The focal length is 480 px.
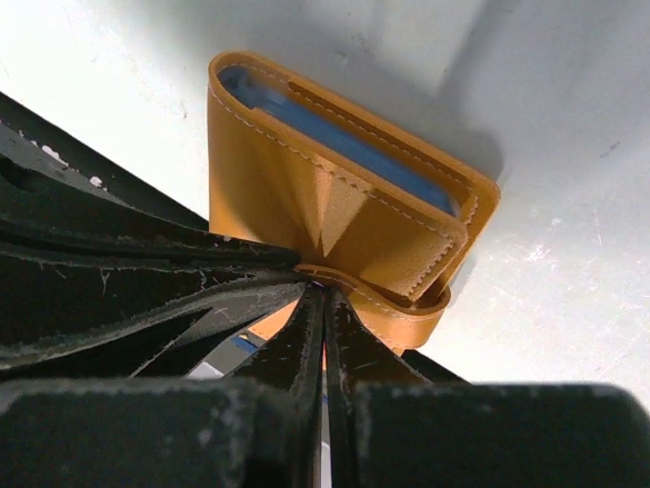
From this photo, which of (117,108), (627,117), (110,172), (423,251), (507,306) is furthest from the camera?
(110,172)

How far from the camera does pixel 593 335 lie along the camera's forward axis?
0.413ft

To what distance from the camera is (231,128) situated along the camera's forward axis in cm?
11.7

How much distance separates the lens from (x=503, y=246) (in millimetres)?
121

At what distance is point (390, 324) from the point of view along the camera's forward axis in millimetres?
137

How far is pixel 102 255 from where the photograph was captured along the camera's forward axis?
0.311ft

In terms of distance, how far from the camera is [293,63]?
11.6cm

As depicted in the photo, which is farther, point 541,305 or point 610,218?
point 541,305

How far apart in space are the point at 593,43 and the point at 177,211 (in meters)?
0.16

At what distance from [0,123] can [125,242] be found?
0.18 m

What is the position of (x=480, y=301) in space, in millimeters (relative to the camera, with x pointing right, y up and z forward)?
(46, -17, 141)

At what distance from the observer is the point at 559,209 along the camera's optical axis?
106mm

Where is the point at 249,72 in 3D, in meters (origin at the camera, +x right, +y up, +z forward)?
(-0.019, 0.042, 0.118)

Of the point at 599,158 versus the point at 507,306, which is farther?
the point at 507,306

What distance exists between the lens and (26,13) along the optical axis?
0.16 meters

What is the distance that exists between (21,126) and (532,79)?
0.22 metres

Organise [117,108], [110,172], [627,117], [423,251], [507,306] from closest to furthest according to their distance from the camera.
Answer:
[627,117] → [423,251] → [507,306] → [117,108] → [110,172]

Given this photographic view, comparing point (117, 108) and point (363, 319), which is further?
point (117, 108)

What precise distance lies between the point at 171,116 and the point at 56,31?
0.05 meters

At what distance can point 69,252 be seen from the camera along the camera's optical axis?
0.09 meters

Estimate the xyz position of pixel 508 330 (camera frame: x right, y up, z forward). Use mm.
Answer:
(55, -26, 143)

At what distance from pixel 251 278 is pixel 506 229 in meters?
0.07

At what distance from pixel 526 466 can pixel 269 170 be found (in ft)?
0.32
